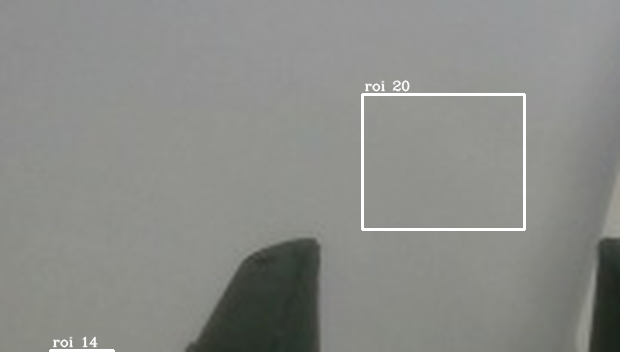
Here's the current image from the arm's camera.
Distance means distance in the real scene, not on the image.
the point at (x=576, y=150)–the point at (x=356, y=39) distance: 7.8 centimeters
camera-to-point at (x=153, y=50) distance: 24.7 centimeters
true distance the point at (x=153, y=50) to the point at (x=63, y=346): 10.1 centimeters
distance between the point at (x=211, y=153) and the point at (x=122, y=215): 3.0 centimeters
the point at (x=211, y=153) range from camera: 22.0 centimeters
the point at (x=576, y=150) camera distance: 20.9 centimeters
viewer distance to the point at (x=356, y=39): 24.2 centimeters
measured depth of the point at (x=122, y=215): 21.1 centimeters
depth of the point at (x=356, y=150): 21.6 centimeters
